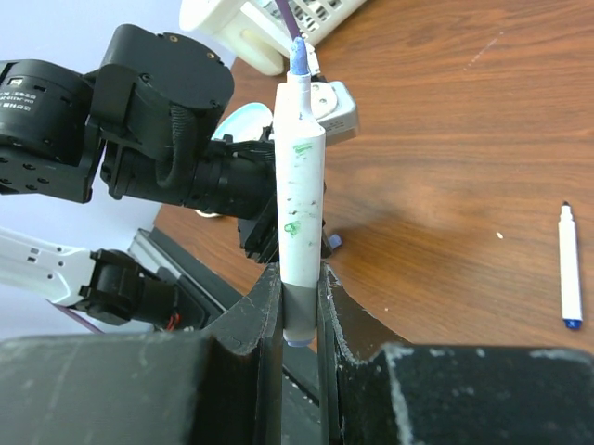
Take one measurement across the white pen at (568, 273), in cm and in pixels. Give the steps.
True span ≈ 8.6 cm
Edges: (563, 202), (573, 328)
Apparent span = √((573 - 563)² + (328 - 202)²) = 126 px
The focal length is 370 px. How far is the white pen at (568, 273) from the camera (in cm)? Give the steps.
Depth = focal length · true span / apparent span = 370 · 8.6 / 126 = 25.3 cm
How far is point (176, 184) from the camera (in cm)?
24.8
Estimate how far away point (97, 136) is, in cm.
21.9
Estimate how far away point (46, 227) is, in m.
0.683
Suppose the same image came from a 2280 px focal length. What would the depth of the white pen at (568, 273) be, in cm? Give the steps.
Depth = focal length · true span / apparent span = 2280 · 8.6 / 126 = 155.6 cm
